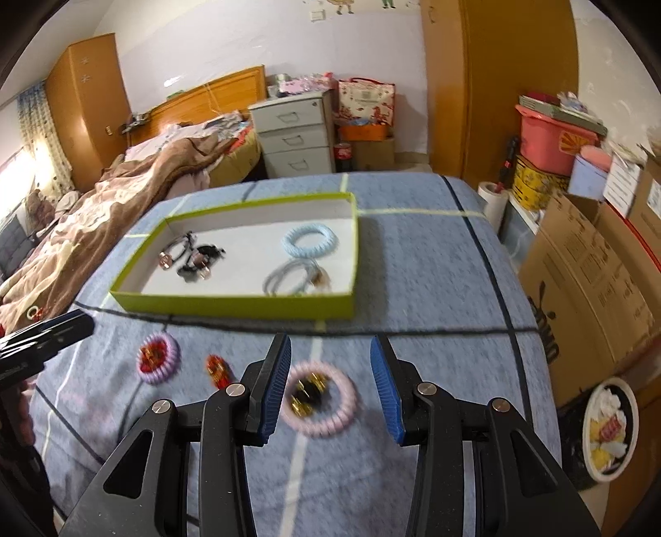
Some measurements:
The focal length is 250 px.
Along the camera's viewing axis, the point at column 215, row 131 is 121 centimetres out.
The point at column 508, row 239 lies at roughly 84 centimetres from the camera.
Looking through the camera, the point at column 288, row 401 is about 15 centimetres away.
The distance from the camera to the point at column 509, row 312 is 17 centimetres.
